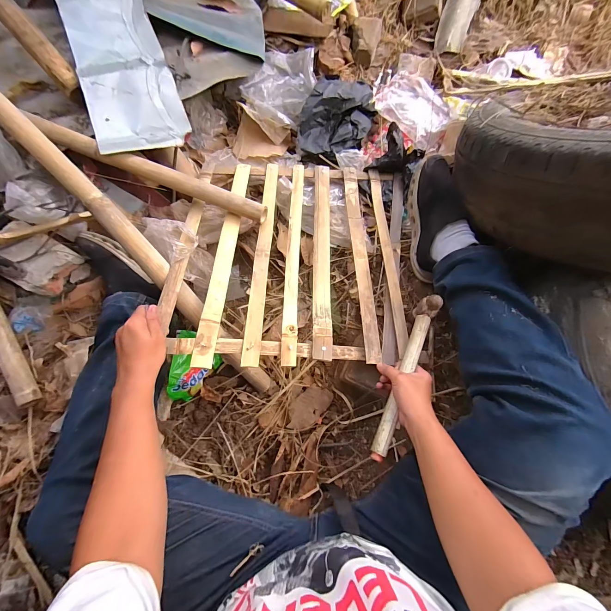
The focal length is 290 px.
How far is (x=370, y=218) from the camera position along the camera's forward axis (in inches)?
29.48

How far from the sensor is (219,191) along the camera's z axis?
0.622 metres

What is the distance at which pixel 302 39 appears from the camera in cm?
85.1

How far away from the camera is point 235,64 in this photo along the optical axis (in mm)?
771

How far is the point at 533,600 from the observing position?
264mm

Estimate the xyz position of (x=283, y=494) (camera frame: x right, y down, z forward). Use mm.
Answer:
(-43, 369, 568)

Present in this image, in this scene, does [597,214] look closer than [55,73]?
Yes

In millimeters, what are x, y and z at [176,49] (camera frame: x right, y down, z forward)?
(-338, -669, 760)

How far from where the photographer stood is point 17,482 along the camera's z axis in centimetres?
52.6

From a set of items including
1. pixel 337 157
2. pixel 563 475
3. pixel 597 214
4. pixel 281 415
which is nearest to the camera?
pixel 563 475

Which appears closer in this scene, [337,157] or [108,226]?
[108,226]

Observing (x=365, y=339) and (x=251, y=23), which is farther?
(x=251, y=23)

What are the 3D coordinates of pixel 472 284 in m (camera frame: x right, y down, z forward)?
(0.299, -0.038, 0.522)

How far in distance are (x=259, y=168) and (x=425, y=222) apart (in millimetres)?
441

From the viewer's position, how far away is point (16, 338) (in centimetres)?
60.0

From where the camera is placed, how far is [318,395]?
612mm

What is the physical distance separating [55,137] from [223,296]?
52.4 cm

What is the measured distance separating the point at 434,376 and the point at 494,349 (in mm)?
195

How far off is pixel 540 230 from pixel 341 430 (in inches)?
19.93

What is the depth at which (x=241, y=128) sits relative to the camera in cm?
83.6

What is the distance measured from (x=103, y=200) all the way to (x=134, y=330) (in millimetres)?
271

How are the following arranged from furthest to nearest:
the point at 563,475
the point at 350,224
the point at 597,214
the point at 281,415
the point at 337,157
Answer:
the point at 337,157, the point at 350,224, the point at 281,415, the point at 597,214, the point at 563,475

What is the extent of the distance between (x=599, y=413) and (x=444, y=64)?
3.172 feet
